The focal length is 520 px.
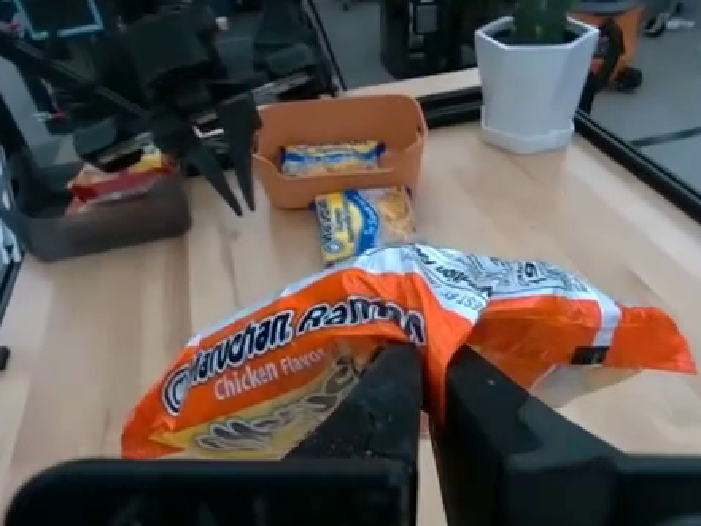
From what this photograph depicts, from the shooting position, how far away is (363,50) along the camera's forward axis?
11.081ft

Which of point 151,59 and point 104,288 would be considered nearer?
point 151,59

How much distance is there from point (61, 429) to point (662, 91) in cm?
305.7

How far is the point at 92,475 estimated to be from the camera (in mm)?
35

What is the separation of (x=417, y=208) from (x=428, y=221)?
0.028m

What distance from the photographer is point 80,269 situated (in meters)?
0.560

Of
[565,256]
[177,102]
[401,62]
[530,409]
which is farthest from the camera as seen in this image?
[401,62]

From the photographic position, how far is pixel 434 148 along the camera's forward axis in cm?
69.3

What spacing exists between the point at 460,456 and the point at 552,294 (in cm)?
5.9

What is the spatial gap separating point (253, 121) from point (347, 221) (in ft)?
0.553

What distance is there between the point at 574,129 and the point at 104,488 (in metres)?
0.761

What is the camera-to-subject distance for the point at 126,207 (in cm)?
55.2

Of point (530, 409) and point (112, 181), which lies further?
point (112, 181)

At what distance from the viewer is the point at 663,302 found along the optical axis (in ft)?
1.469

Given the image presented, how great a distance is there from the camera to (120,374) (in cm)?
44.4

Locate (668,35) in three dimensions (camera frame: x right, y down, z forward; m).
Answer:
(2.031, -1.450, 3.187)

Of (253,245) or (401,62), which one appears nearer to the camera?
(253,245)

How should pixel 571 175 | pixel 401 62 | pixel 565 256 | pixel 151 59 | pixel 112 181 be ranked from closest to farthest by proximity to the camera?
pixel 151 59
pixel 565 256
pixel 112 181
pixel 571 175
pixel 401 62

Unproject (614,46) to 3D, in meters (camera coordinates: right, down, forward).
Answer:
(1.283, -1.050, 2.438)

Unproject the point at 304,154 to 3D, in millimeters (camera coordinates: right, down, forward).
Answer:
(-57, -134, 641)

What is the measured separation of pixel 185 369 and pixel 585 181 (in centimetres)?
58.5

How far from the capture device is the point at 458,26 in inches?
112.82

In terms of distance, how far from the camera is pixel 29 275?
0.558m
